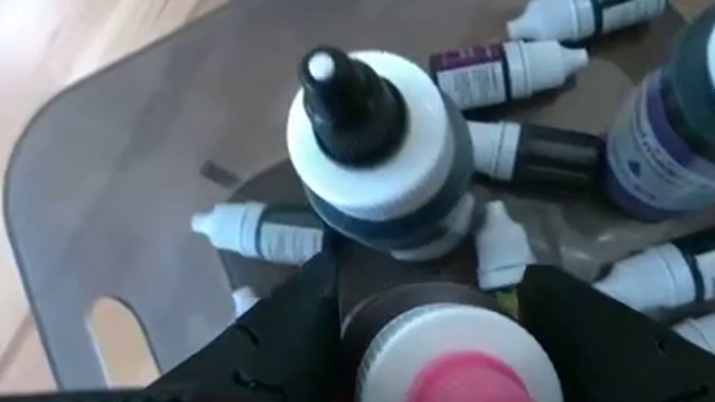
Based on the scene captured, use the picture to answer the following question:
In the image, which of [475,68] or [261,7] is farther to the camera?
[261,7]

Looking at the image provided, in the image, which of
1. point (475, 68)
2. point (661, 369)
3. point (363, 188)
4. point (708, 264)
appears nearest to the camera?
point (661, 369)

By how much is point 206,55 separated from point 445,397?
0.592 ft

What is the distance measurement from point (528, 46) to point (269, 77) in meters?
0.092

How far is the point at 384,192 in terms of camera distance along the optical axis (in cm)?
9.3

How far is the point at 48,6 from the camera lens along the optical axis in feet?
0.765

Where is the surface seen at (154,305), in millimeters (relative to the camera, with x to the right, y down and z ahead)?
(-70, 36, 203)

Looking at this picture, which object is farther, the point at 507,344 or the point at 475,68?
the point at 475,68

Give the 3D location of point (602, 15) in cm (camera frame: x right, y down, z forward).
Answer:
(7.5, -5.7, 16.9)

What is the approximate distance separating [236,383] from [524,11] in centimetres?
15.4

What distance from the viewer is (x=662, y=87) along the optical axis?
0.112 meters

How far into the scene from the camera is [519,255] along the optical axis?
16.1 cm

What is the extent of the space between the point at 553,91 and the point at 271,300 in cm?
13.6

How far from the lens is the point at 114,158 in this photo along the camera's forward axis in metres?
0.216

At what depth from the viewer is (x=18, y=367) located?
0.688 feet

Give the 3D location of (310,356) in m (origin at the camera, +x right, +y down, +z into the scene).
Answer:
(-0.006, 0.019, 0.070)

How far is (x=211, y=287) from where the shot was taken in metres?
0.200

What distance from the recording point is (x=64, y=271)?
0.696ft

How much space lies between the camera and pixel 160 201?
209mm

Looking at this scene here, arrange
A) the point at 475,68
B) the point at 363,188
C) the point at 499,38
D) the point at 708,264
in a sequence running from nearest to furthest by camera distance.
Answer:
the point at 363,188 < the point at 708,264 < the point at 475,68 < the point at 499,38

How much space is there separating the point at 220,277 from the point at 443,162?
0.407 ft

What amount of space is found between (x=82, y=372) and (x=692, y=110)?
7.97 inches

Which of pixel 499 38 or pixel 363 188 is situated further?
pixel 499 38
